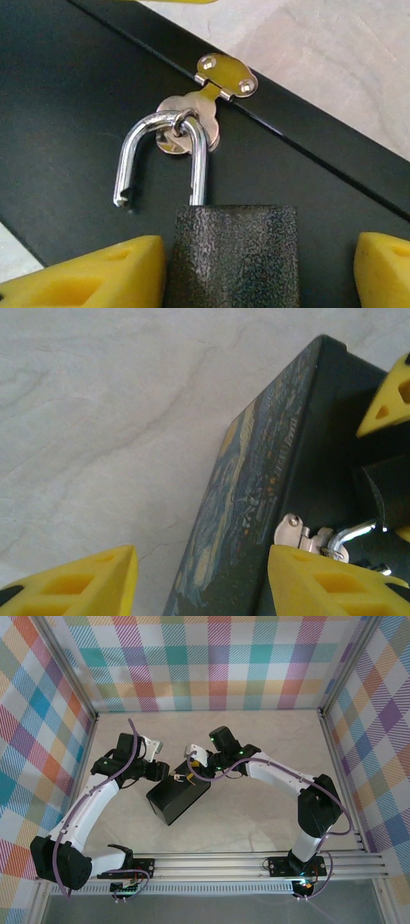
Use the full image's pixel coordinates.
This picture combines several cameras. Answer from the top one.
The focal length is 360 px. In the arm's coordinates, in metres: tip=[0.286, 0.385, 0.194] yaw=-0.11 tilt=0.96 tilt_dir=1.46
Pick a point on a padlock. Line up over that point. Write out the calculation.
Padlock: at (231, 264)
Spot straight below the gripper: (260, 254)
Error right in the image ≈ -0.007 m
Error up in the image ≈ -0.004 m
Image right, in the arm's axes = (cos(yaw), sin(yaw)) = (cos(-0.11), sin(-0.11)) = (0.994, -0.110)
Image up, in the arm's axes = (-sin(yaw), cos(yaw)) = (0.110, 0.994)
Move = error right * image right + error up * image up = -0.007 * (0.994, -0.110) + (-0.004) * (0.110, 0.994) = (-0.007, -0.003) m
Goal = tip + move = (0.286, 0.385) + (-0.007, -0.003) = (0.279, 0.382) m
Distance to move = sqrt((-0.007)^2 + (-0.003)^2) = 0.008 m
Lined up before moving (within 0.02 m)? 0.008 < 0.02, so yes
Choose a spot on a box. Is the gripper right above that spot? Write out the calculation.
Box: at (58, 82)
Spot straight below the gripper: (260, 254)
Error right in the image ≈ -0.071 m
Error up in the image ≈ 0.058 m
Image right, in the arm's axes = (cos(yaw), sin(yaw)) = (cos(-0.11), sin(-0.11)) = (0.994, -0.110)
Image up, in the arm's axes = (-sin(yaw), cos(yaw)) = (0.110, 0.994)
Move = error right * image right + error up * image up = -0.071 * (0.994, -0.110) + 0.058 * (0.110, 0.994) = (-0.064, 0.065) m
Goal = tip + move = (0.286, 0.385) + (-0.064, 0.065) = (0.222, 0.450) m
Distance to move = sqrt((-0.064)^2 + 0.065^2) = 0.091 m
Lined up (within 0.02 m)? 0.091 >= 0.02, so no
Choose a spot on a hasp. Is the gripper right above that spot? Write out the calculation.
Hasp: at (225, 74)
Spot straight below the gripper: (260, 254)
Error right in the image ≈ -0.011 m
Error up in the image ≈ 0.056 m
Image right, in the arm's axes = (cos(yaw), sin(yaw)) = (cos(-0.11), sin(-0.11)) = (0.994, -0.110)
Image up, in the arm's axes = (-sin(yaw), cos(yaw)) = (0.110, 0.994)
Move = error right * image right + error up * image up = -0.011 * (0.994, -0.110) + 0.056 * (0.110, 0.994) = (-0.005, 0.057) m
Goal = tip + move = (0.286, 0.385) + (-0.005, 0.057) = (0.281, 0.442) m
Distance to move = sqrt((-0.005)^2 + 0.057^2) = 0.057 m
Lined up (within 0.02 m)? 0.057 >= 0.02, so no
